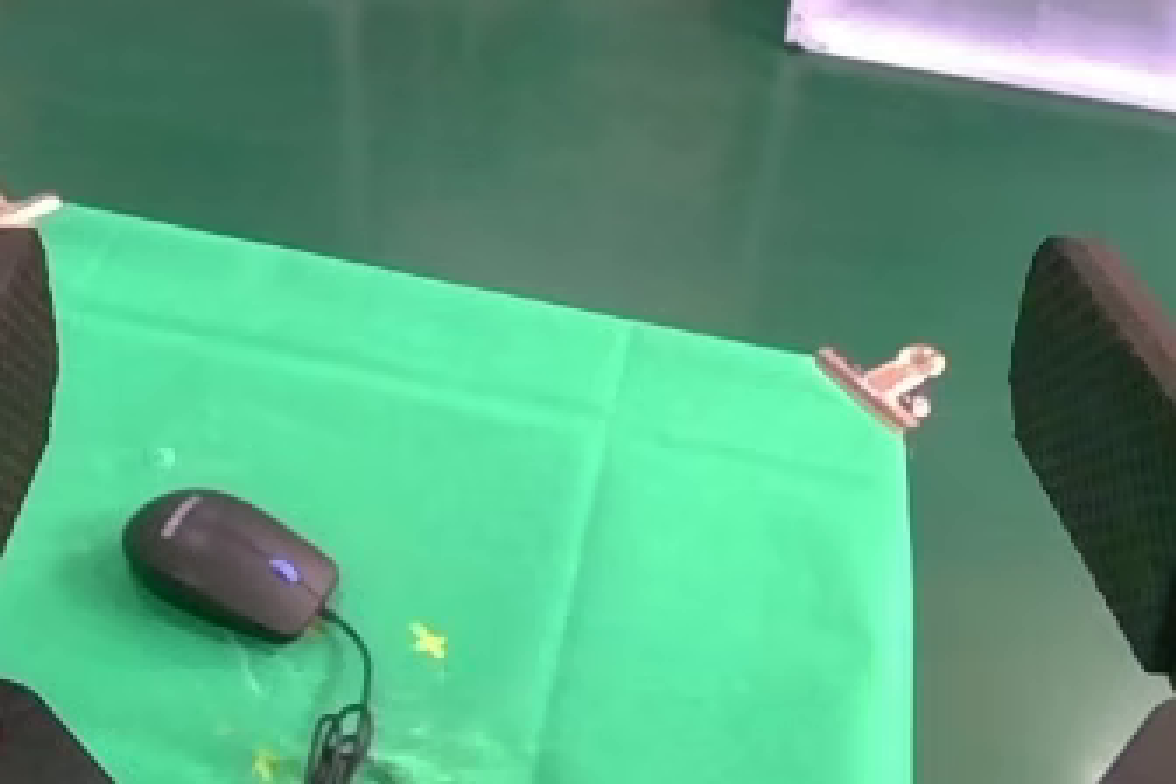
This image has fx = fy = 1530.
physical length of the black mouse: 9.9 cm.
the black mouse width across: 5.3 cm.
